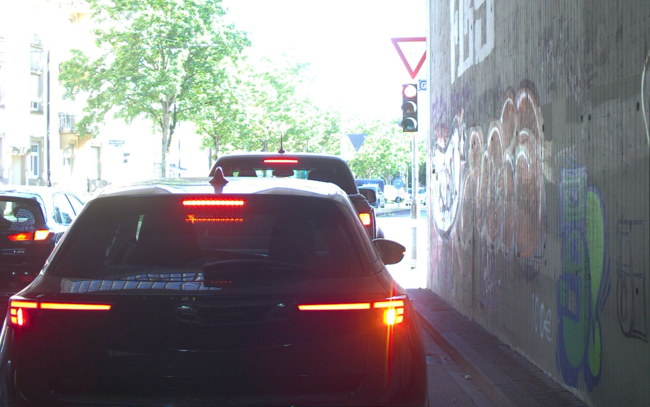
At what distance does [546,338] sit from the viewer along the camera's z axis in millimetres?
8925

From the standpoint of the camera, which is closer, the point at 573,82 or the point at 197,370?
the point at 197,370

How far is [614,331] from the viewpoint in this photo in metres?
6.91

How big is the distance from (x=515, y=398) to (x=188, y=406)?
13.7 feet

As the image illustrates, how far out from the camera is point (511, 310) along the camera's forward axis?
34.0 feet

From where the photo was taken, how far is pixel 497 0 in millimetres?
10966

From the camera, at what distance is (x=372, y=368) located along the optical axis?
4.46 metres

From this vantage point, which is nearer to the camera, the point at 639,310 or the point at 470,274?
the point at 639,310

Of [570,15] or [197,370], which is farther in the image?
[570,15]

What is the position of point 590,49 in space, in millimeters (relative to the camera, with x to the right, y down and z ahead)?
(1709, -950, 7401)

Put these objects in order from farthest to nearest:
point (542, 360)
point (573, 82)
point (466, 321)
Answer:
1. point (466, 321)
2. point (542, 360)
3. point (573, 82)

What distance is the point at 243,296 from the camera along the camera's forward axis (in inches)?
172

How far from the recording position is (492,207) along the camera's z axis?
11.3 metres

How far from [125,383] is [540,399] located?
4256mm

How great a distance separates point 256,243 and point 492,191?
6.95 metres

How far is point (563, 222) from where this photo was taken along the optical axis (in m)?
8.27

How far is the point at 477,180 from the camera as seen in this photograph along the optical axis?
40.2ft

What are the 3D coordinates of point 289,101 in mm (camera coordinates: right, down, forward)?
(-2253, -6488, 77925)

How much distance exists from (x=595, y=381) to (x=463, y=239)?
235 inches

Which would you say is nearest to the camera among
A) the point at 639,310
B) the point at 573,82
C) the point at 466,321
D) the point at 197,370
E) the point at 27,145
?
the point at 197,370

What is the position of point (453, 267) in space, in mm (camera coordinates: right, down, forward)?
(1609, 827, 14263)

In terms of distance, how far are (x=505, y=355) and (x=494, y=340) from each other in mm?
964

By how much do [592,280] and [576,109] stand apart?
115 cm
